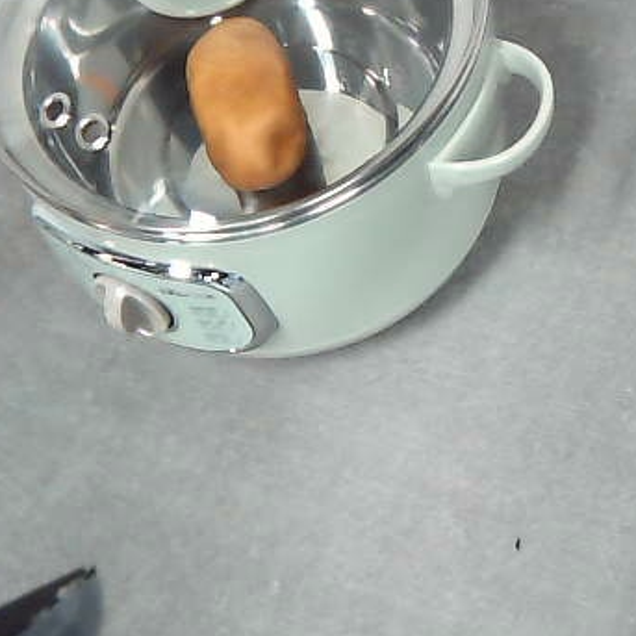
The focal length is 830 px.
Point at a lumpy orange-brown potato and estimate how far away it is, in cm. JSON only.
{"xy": [247, 106], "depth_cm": 39.5}
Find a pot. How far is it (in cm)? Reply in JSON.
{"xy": [190, 264], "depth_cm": 36.0}
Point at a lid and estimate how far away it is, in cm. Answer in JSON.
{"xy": [78, 69], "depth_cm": 41.9}
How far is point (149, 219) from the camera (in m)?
0.352
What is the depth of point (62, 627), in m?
0.112
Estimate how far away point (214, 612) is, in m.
0.432
